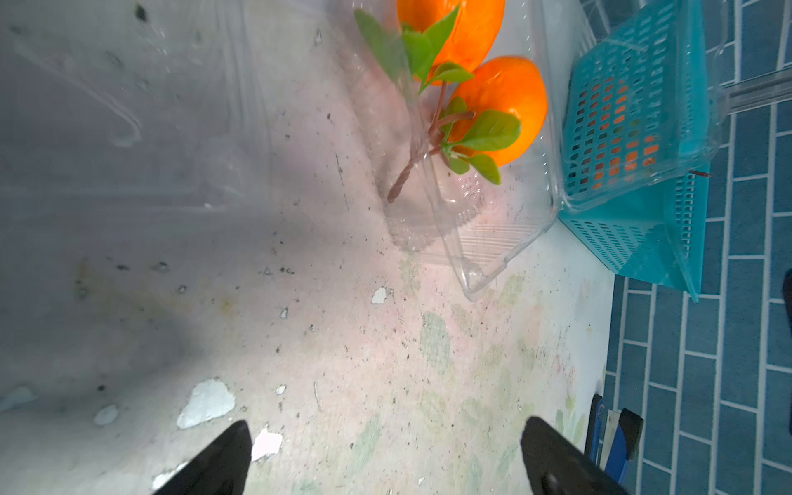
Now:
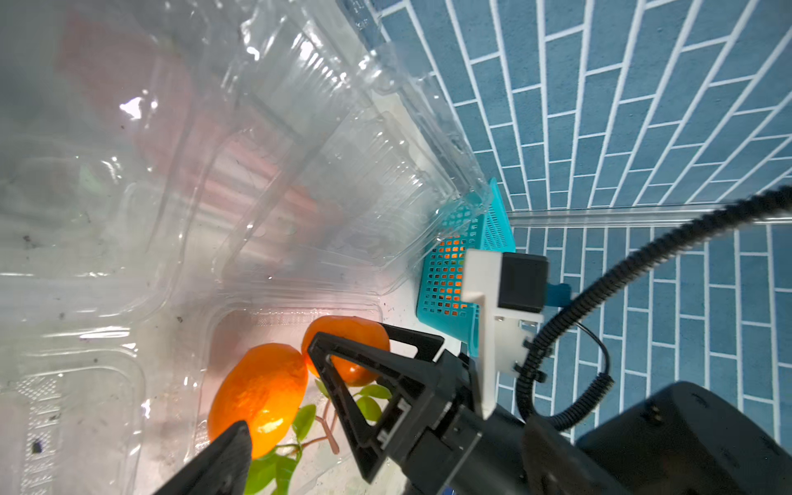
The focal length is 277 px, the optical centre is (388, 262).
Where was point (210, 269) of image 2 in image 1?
out of view
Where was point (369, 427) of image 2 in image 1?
moved
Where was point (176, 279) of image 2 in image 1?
out of view
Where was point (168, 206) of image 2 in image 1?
out of view
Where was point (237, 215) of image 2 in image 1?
out of view
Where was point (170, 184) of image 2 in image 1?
out of view
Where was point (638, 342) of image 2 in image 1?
out of view
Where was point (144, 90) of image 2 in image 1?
out of view
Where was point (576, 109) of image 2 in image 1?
out of view
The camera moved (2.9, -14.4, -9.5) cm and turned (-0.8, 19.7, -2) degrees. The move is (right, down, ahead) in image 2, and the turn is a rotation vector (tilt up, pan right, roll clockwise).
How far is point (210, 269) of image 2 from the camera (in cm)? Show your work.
Same point in image 1: out of view, so can't triangulate
Estimated depth ≈ 18.9 cm
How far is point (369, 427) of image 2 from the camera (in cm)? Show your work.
Same point in image 1: it moved, so can't triangulate
Estimated depth ≈ 15.4 cm
